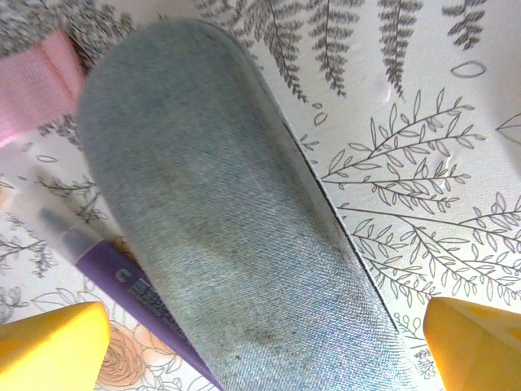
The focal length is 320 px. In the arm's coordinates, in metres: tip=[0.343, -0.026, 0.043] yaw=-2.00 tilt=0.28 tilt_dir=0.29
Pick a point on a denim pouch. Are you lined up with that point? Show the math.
Denim pouch: at (220, 219)
Spot straight below the gripper: (270, 302)
Gap right in the image: about -0.016 m
Gap up in the image: about 0.027 m
Image right, in the arm's axes = (cos(yaw), sin(yaw)) = (cos(-2.00), sin(-2.00)) = (-0.416, -0.909)
Image up, in the arm's axes = (-sin(yaw), cos(yaw)) = (0.909, -0.416)
Move = gap right * image right + gap up * image up = -0.016 * (-0.416, -0.909) + 0.027 * (0.909, -0.416) = (0.031, 0.003) m
New position = tip + move = (0.343, -0.026) + (0.031, 0.003) = (0.374, -0.023) m
Length of the move = sqrt(0.031^2 + 0.003^2) = 0.031 m
Lined up (within 0.02 m)? 0.031 >= 0.02, so no
